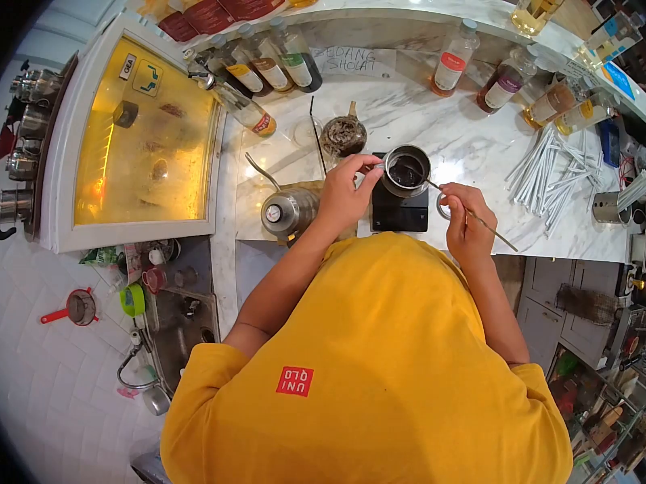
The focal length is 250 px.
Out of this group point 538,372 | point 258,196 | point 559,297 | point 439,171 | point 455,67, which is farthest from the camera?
point 559,297

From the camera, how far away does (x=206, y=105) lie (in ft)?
1.89

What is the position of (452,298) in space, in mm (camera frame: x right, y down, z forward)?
(167, 73, 284)

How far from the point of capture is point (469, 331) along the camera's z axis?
0.728 feet

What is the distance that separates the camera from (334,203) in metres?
0.37

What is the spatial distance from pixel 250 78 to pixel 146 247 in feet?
2.07

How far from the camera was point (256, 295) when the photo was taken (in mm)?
391

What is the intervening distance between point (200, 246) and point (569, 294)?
1.51 metres

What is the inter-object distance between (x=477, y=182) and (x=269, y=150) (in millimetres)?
544

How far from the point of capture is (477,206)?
26.6 cm

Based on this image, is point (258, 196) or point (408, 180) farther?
point (258, 196)

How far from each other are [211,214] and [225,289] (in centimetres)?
22.1

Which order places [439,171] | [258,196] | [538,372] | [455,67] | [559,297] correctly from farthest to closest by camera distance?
1. [559,297]
2. [258,196]
3. [439,171]
4. [455,67]
5. [538,372]

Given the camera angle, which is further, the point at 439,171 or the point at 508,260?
the point at 508,260

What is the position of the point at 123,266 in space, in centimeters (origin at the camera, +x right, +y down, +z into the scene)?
(-72.9, 7.9, 68.2)

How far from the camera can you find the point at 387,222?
1.18 metres

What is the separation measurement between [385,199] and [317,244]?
2.712ft

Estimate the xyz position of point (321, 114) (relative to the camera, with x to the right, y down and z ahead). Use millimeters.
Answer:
(-9, -325, 575)

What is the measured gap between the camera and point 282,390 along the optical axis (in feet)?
0.57

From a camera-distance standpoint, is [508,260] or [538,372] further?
[508,260]

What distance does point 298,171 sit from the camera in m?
0.60

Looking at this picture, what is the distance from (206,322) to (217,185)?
60.0cm

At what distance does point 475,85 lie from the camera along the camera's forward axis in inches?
18.96
